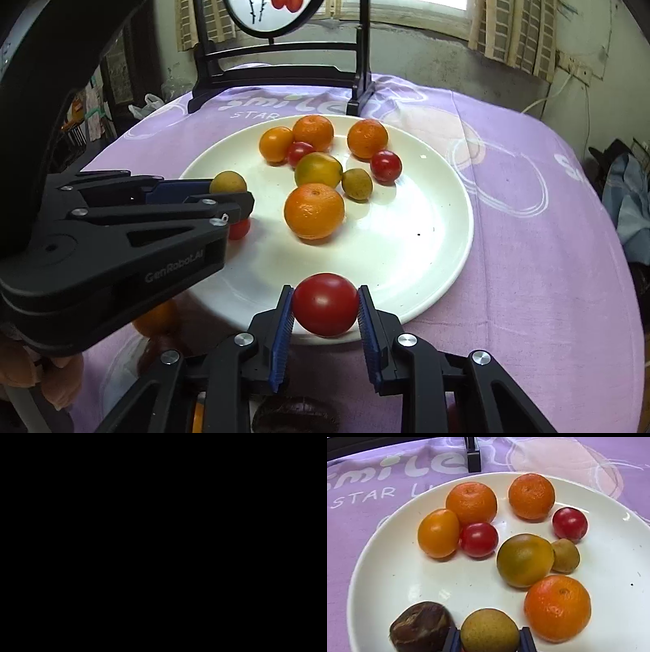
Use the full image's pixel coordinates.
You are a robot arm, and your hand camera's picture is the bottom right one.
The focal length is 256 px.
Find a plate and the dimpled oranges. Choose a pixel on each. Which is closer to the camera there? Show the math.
Plate: at (649, 549), depth ≈ 19.8 cm
Dimpled oranges: at (557, 608), depth ≈ 14.8 cm
Comparison: 14.8 < 19.8
Closer to the camera: dimpled oranges
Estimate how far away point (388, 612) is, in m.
0.172
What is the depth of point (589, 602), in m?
0.154
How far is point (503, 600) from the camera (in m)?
0.190
